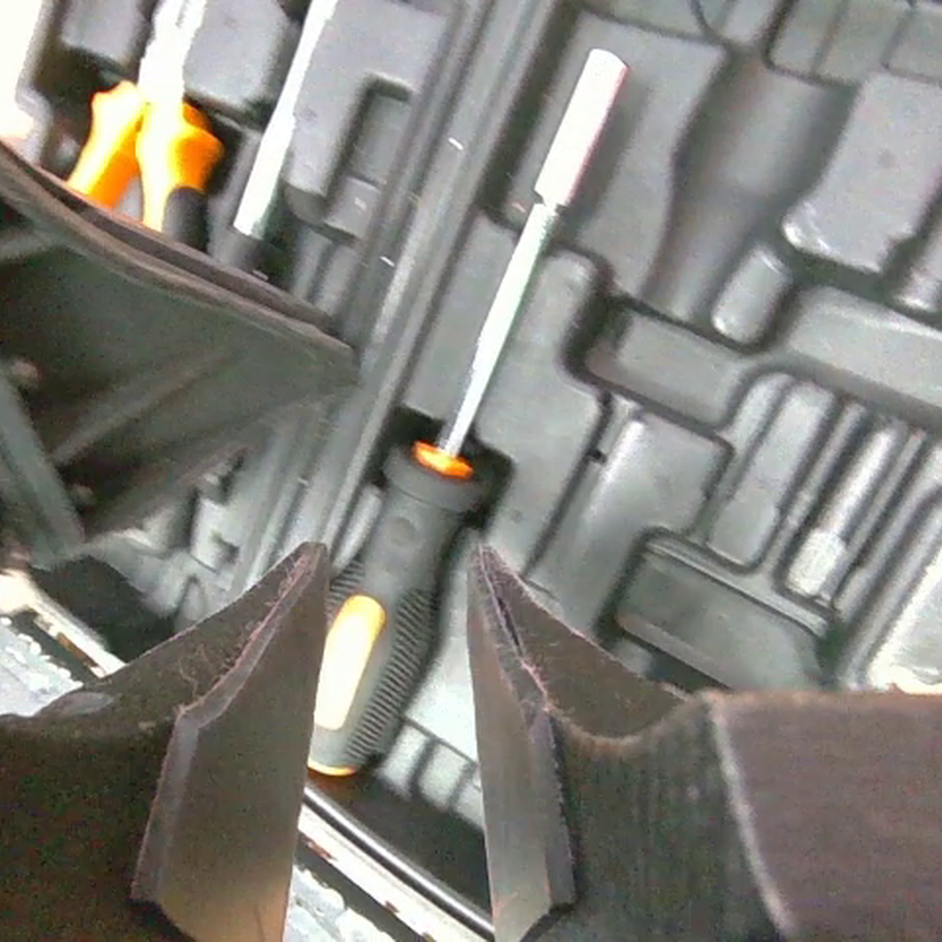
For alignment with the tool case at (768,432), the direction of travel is right.
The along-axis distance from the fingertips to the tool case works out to 3.3 cm.
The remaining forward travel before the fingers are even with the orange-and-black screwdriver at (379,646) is 1.2 cm.
